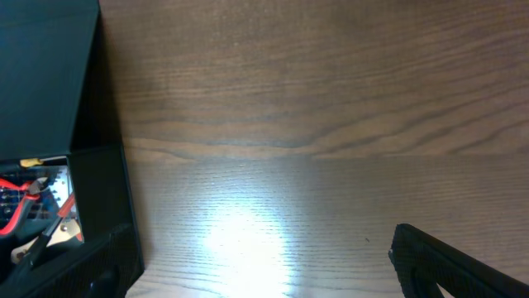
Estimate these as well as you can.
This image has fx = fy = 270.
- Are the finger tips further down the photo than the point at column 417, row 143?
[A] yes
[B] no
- A
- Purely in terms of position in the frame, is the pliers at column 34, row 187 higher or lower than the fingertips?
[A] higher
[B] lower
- A
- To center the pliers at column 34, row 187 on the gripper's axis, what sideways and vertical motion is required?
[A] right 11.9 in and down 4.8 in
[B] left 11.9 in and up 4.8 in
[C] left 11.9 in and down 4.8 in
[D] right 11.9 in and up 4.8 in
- C
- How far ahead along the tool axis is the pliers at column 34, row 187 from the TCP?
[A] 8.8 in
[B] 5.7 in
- A
